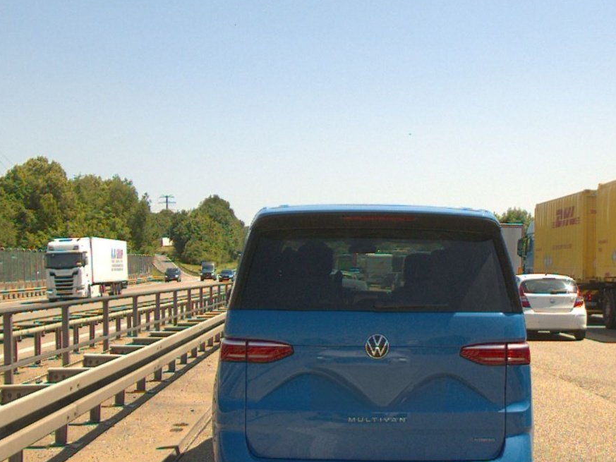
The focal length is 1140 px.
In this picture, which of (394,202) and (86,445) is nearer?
(394,202)

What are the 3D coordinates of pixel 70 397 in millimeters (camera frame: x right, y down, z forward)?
(-1593, 1064, 7691)

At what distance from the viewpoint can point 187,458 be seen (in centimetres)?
911

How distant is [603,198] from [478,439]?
1088 inches

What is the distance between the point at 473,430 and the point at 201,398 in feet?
22.4

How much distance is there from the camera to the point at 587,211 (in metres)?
34.8

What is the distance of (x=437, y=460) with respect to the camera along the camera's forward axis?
20.3 feet

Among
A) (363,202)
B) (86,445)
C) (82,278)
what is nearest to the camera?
(363,202)

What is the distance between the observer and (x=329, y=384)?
20.4ft

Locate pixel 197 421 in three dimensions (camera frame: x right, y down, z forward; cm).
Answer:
(-105, 173, 1089)

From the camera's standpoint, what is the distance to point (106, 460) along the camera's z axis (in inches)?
339

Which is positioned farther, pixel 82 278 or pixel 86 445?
pixel 82 278

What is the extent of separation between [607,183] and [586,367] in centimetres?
1490

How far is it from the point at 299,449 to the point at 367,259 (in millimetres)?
1071

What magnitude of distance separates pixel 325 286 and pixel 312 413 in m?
0.68

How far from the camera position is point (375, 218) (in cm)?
630

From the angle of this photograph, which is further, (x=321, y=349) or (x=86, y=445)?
(x=86, y=445)

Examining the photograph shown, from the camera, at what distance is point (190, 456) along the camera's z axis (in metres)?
9.27

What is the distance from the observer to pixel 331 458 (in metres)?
6.16

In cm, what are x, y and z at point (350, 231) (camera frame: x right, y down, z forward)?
(24, 0, 639)

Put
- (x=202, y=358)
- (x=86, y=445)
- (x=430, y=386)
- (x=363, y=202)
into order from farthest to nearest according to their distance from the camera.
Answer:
(x=202, y=358), (x=86, y=445), (x=363, y=202), (x=430, y=386)

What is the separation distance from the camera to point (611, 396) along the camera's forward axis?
14.0 metres

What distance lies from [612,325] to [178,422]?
23.4 m
